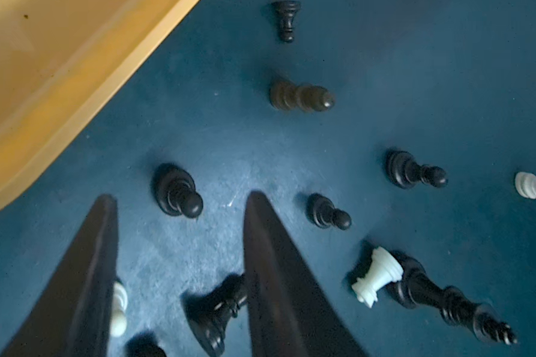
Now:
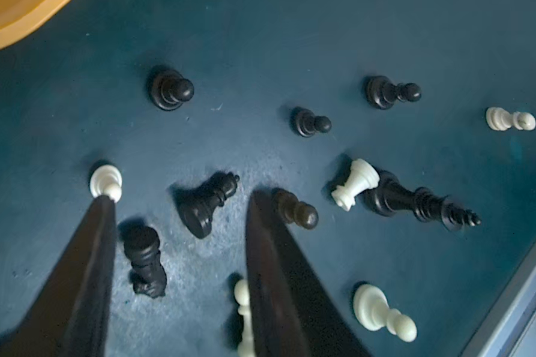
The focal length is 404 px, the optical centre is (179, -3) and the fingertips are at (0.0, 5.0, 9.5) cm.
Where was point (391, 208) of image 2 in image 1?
[415, 301]
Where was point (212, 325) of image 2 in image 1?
out of view
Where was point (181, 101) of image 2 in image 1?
[190, 214]
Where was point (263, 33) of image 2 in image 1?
[275, 115]
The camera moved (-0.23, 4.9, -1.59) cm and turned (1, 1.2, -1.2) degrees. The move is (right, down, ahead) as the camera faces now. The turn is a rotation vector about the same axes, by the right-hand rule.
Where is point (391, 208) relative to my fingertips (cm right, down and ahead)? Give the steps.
Match in image 1: (415, 301)
Lens distortion: small
Without the rotation = (415, 301) rotated by (-1, -1.2, 1.2) degrees = (400, 313)
Shift in y = 313 - 208 = 105 px
Pixels from centre = 313 - (-3) = 316 px
Depth = (focal length * move down - pixels from centre * move ahead) / shift = (404 * 4.9 - 316 * (-1.59)) / 105 = (1979.6 - (-502.44)) / 105 = 2482.04 / 105 = 23.6 cm
Right of the camera ~ 12.4 cm
Down from the camera ~ 11.6 cm
From the fingertips = (right, down, depth) - fingertips = (12.4, 11.6, 23.6) - (0.0, 5.0, 9.5) = (12.4, 6.6, 14.1) cm
If I closed now, would that point be between the fingertips? no
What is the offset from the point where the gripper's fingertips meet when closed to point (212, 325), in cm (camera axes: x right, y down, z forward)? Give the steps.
Match in image 1: out of view, so can't triangulate
Depth by eye ~ 20.8 cm
Right of the camera ~ 1.7 cm
Down from the camera ~ 15.8 cm
From the fingertips = (right, down, depth) - fingertips = (1.7, 15.8, 20.8) - (0.0, 5.0, 9.5) = (1.7, 10.8, 11.3) cm
If I closed now, would that point be between the fingertips? no
